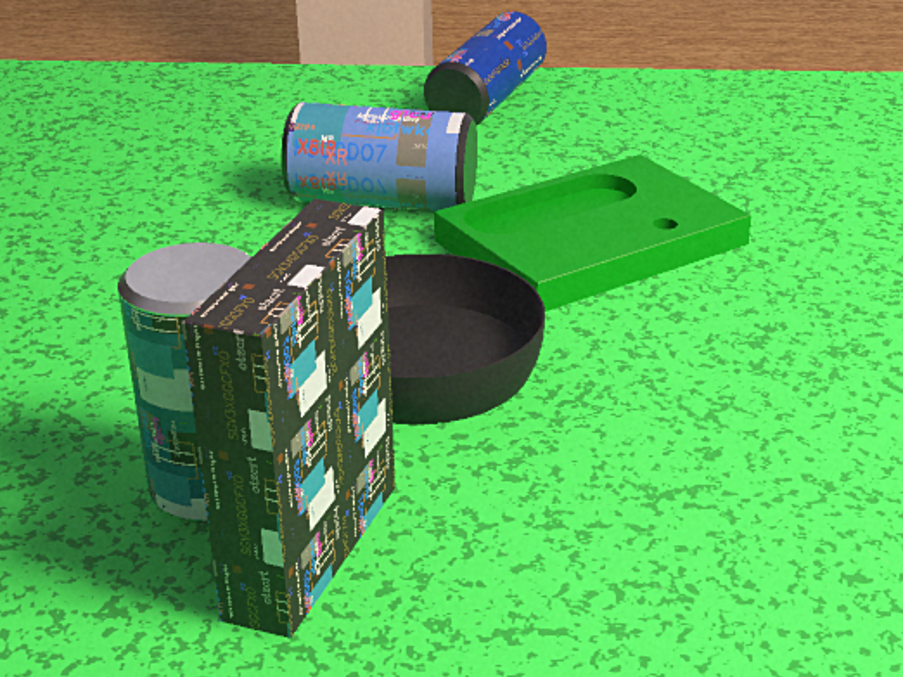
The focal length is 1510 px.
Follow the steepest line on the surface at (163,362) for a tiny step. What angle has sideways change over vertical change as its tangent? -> 0 degrees.
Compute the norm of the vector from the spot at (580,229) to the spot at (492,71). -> 0.230 m.
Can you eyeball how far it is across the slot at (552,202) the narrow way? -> 0.045 m.
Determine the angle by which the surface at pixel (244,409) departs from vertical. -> 0 degrees.
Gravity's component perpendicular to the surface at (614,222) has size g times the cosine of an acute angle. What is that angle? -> 0 degrees.
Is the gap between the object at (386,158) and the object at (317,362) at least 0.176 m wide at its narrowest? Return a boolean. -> True
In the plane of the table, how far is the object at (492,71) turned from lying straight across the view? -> 67 degrees.
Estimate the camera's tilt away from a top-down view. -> 60 degrees.
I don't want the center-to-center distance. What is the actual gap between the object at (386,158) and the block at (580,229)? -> 0.008 m.
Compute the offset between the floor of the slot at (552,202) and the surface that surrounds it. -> 0.011 m.
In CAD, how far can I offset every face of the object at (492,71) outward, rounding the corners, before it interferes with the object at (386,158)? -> 0.092 m.
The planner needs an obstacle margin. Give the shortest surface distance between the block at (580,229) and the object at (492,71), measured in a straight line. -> 0.128 m.
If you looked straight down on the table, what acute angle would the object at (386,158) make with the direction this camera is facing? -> 79 degrees.
